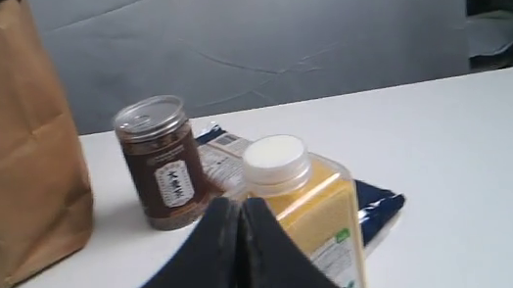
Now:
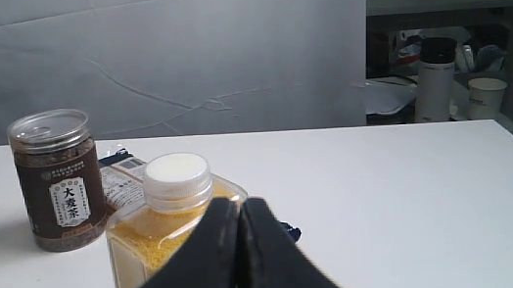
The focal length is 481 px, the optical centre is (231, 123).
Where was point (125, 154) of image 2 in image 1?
[219, 130]
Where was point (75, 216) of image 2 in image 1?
[181, 197]
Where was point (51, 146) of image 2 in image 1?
[152, 133]
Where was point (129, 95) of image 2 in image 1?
[217, 68]
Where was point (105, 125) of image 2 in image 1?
[197, 99]
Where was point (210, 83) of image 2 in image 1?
[296, 47]
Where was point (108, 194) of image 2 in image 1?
[207, 172]
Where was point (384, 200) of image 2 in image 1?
[499, 157]
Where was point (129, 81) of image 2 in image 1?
[215, 55]
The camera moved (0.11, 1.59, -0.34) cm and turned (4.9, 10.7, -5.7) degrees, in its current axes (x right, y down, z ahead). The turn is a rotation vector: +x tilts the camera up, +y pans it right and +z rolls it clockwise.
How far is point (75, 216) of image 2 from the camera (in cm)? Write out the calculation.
In image 1: (181, 197)
Lens distortion: small
Corrected for the turn = (181, 197) rotated by (-4.9, -10.7, 5.7) degrees = (76, 233)
Parallax in y = 233 - 216 = 17 px
Pixels from centre = 233 - 123 = 110 px
Depth = (focal length * move down - pixels from centre * move ahead) / parallax = (481 * 1.59 - 110 * (-0.34)) / 17 = (764.79 - (-37.4)) / 17 = 802.19 / 17 = 47.2 cm
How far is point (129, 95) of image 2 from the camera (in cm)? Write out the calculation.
In image 1: (217, 68)
Lens distortion: small
Corrected for the turn = (217, 68) rotated by (-4.9, -10.7, 5.7) degrees = (130, 103)
Parallax in y = 103 - 95 = 8 px, too small to triangulate
Estimated depth: about 86.8 cm
